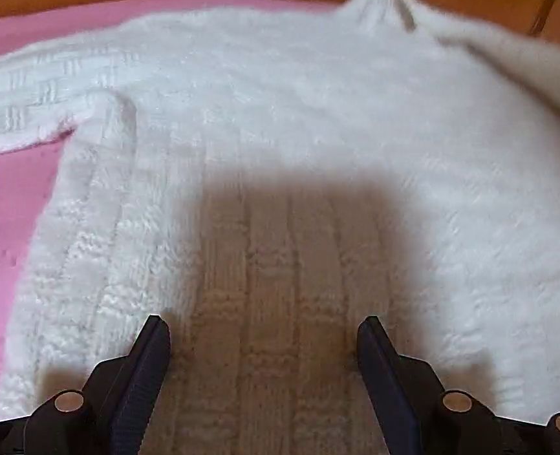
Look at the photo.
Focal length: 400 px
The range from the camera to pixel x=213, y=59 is 0.248 m.
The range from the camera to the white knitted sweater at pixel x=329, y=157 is 0.200 m.
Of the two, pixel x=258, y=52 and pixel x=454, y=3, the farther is pixel x=454, y=3.
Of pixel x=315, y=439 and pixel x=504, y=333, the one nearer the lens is pixel x=315, y=439.
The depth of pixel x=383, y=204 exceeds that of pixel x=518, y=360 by 0.045 m.
